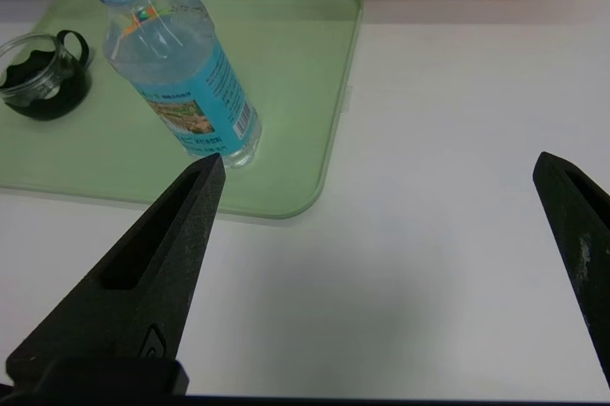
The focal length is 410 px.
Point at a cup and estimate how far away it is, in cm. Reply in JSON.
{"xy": [51, 92], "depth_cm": 37.3}
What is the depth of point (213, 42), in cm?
26.2
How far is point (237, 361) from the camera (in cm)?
26.9
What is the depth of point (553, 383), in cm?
23.7
